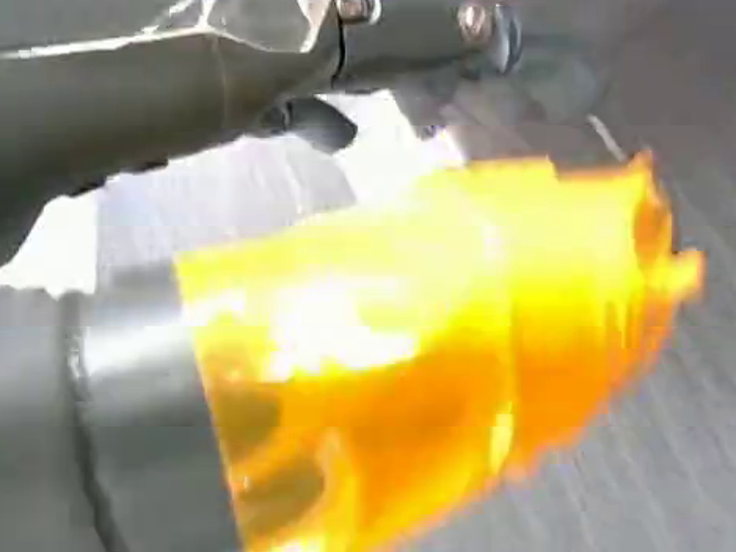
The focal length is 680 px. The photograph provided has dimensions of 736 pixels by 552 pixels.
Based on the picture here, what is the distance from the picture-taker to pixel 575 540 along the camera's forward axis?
0.525m

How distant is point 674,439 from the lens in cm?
49.4

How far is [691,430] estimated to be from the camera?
0.487 meters

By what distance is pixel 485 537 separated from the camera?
1.860 ft

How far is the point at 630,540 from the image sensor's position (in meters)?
0.501
